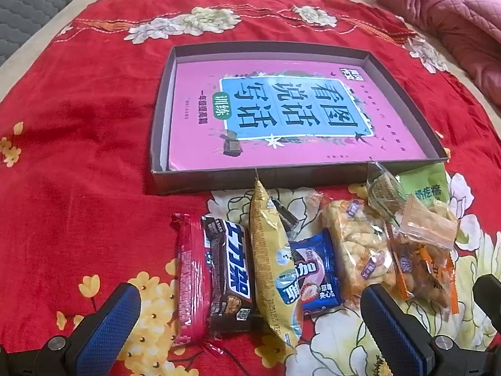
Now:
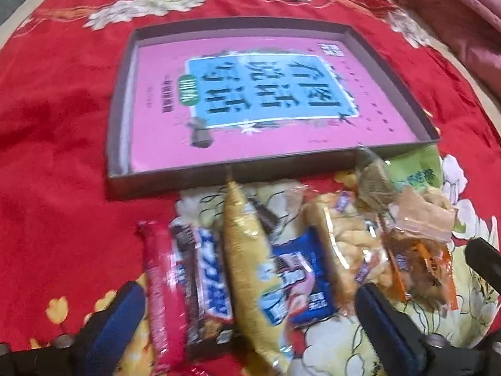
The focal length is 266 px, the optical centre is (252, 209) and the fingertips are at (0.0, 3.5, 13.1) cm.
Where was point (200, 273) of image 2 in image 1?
[226, 257]
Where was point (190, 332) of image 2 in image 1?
[213, 306]
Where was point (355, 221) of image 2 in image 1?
[364, 225]
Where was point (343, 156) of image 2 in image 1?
[357, 170]
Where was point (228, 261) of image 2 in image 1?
[251, 248]
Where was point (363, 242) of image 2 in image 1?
[370, 243]
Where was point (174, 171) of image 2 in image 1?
[207, 172]
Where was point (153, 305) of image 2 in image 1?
[181, 283]
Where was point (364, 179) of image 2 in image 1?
[374, 189]
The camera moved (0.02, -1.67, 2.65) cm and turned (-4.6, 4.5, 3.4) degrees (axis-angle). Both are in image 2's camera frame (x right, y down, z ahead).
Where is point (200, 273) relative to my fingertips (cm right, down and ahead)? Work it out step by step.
In image 1: (226, 257)
Lens distortion: small
With the camera's turn undone = (226, 257) rotated by (4.6, -4.5, -3.4) degrees = (207, 238)
Parallax in y = 238 − 273 = -35 px
Pixels from centre = 238 − 209 = 29 px
Depth = (focal length × move down − pixels from centre × move ahead) ÷ parallax = (266 × (-1.67) − 29 × 2.65) ÷ (-35) = (-444.22 − 76.85) ÷ (-35) = -521.07 ÷ (-35) = 14.9 cm
Right of the camera = (x − centre x) × depth ÷ focal length = (200 − 252) × 14.9 ÷ 266 = -2.9 cm
Down from the camera = (y − centre y) × depth ÷ focal length = (273 − 209) × 14.9 ÷ 266 = 3.6 cm
From the fingertips = (right, down, depth) − fingertips = (-2.9, 3.6, 14.9) − (0.0, 3.5, 13.1) = (-2.9, 0.1, 1.8) cm
Would closing now pinch that exact spot? no
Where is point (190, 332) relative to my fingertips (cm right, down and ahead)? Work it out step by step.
In image 1: (213, 306)
Lens distortion: too large to triangulate
Depth ≈ 12.9 cm
Right of the camera ≈ -3.3 cm
Down from the camera ≈ 6.6 cm
From the fingertips = (right, down, depth) − fingertips = (-3.3, 6.6, 12.9) − (0.0, 3.5, 13.1) = (-3.3, 3.1, -0.2) cm
Would closing now pinch that exact spot? no
